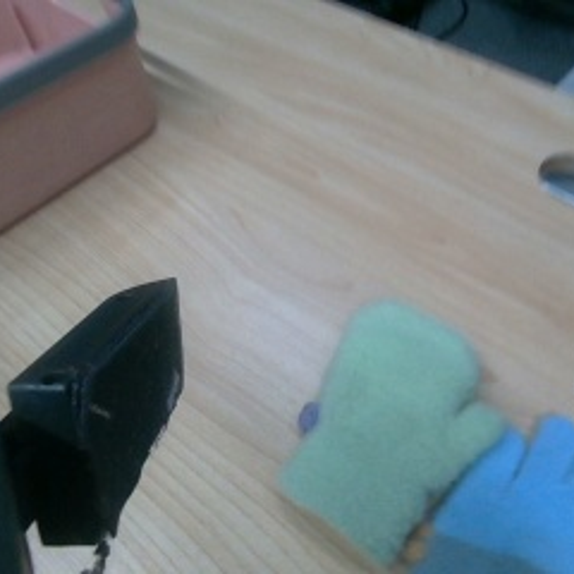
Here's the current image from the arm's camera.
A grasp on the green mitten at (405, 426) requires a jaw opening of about 7.2 cm.
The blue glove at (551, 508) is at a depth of 22.1 cm.
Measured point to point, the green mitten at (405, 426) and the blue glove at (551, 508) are 7.0 cm apart.
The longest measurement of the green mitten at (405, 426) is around 10.3 cm.
